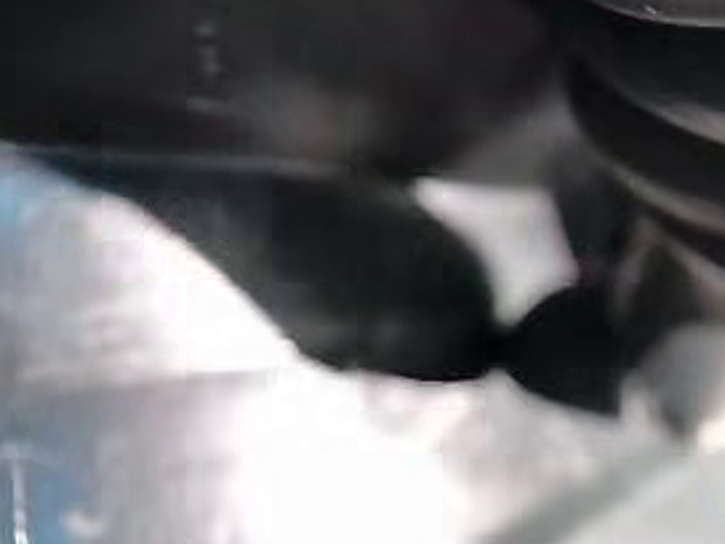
Q: Is the spot at pixel (243, 54) more distant from the camera than 20 centimeters?
A: No B: Yes
A: A
Q: Estimate depth: the spot at pixel (225, 76).
A: 3.7 centimeters B: 2.3 centimeters C: 9.7 centimeters D: 5.9 centimeters
A: C
Q: How far does the camera sit from the spot at pixel (489, 97)?
A: 6.1 centimeters B: 12.1 centimeters
A: B
Q: The spot at pixel (46, 484): more than 10 centimeters from the lens or not?
A: No B: Yes
A: A
Q: What distance separates the spot at pixel (59, 529) from the camera?
A: 4.0 centimeters B: 2.0 centimeters C: 8.0 centimeters D: 1.0 centimeters
A: C
Q: The spot at pixel (353, 105) — depth?
A: 10.7 centimeters B: 6.7 centimeters
A: A
